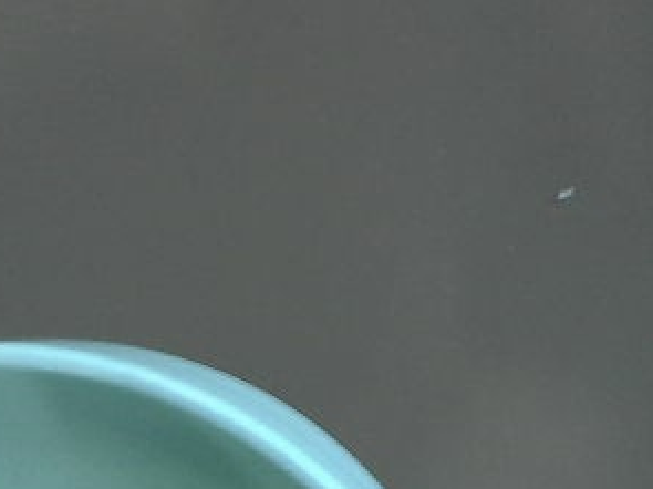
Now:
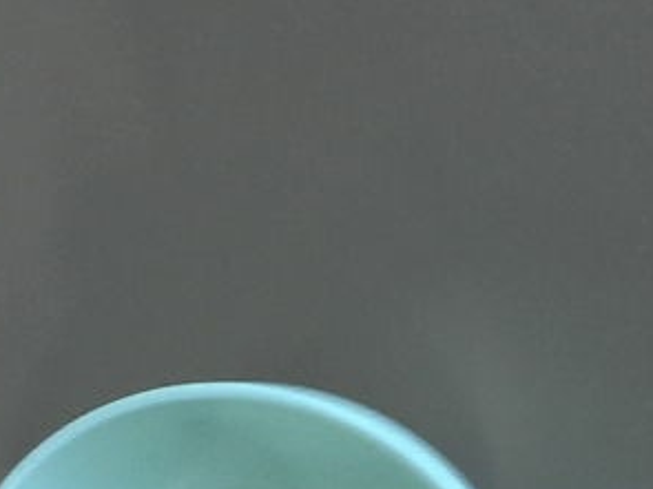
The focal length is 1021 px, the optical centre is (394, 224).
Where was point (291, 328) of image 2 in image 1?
[184, 316]
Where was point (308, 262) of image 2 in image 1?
[199, 251]
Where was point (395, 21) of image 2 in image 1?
[275, 10]
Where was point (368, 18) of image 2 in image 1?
[249, 8]
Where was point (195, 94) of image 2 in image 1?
[87, 83]
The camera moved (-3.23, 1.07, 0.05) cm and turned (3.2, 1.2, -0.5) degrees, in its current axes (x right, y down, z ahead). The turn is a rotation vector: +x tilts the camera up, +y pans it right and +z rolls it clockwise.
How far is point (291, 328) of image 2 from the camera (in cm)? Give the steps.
Match in image 1: (184, 316)
Lens distortion: small
Without the rotation = (184, 316) rotated by (-3.2, -1.2, 0.5) degrees = (159, 372)
Parallax in x = 159 - 291 = -132 px
Pixels from centre = 159 - 394 = -235 px
Depth = (focal length · move right - pixels from centre · move ahead) / parallax = (1021 · (-3.23) - (-235) · 0.05) / (-132) = (-3297.83 - (-11.75)) / (-132) = -3286.08 / (-132) = 24.9 cm
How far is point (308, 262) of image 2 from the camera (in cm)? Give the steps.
Match in image 1: (199, 251)
Lens distortion: small
Without the rotation = (199, 251) rotated by (-3.2, -1.2, 0.5) degrees = (176, 307)
Parallax in x = 176 - 308 = -132 px
Pixels from centre = 176 - 394 = -218 px
Depth = (focal length · move right - pixels from centre · move ahead) / parallax = (1021 · (-3.23) - (-218) · 0.05) / (-132) = (-3297.83 - (-10.9)) / (-132) = -3286.93 / (-132) = 24.9 cm
